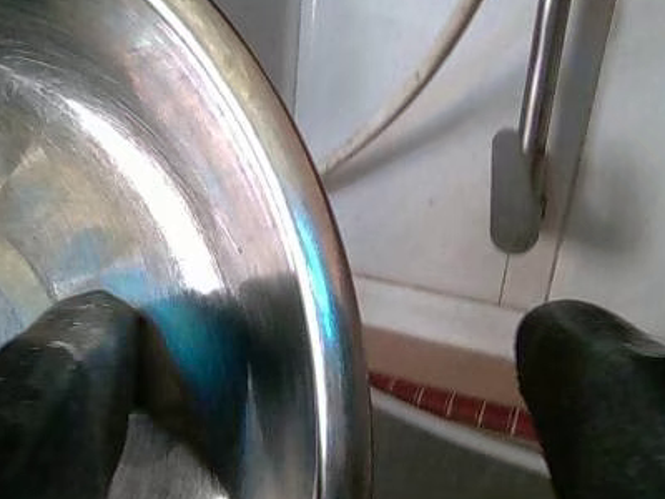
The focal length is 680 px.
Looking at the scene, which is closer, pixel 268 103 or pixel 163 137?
pixel 268 103

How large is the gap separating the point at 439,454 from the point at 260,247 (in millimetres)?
351

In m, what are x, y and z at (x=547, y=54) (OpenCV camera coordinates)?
(0.119, -0.109, 0.390)

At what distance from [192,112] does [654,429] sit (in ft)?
0.218

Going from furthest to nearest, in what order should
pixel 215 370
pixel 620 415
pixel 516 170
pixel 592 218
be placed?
pixel 592 218
pixel 516 170
pixel 215 370
pixel 620 415

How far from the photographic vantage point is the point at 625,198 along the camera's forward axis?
0.424 meters

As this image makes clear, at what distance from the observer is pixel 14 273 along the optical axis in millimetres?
112

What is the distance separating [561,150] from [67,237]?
364 mm

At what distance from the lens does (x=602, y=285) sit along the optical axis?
0.441 m

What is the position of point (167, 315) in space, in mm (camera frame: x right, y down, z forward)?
(-26, 10, 104)

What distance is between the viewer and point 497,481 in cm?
39.5

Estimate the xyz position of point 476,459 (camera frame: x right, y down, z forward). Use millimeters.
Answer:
(84, 125, 397)

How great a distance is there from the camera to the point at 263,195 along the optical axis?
0.256 ft

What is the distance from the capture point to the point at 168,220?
0.107 metres

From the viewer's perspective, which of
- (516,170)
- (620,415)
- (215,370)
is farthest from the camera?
(516,170)

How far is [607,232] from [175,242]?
0.380m

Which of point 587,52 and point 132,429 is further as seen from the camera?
point 587,52

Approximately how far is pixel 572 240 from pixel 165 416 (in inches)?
15.08

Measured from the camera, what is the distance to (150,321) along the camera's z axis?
0.337 feet

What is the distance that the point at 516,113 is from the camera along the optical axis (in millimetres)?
433

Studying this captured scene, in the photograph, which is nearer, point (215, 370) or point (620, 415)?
point (620, 415)

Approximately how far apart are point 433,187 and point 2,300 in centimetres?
37.5

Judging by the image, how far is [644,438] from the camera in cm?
7.0
